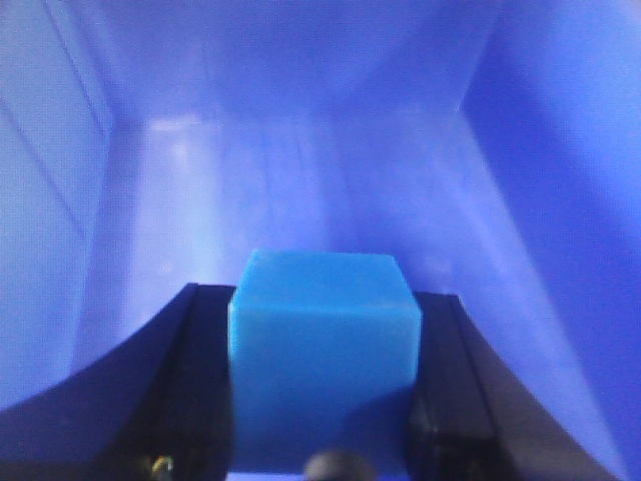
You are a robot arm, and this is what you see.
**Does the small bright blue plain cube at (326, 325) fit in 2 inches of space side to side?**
Yep

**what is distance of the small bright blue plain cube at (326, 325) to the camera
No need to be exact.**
3 inches

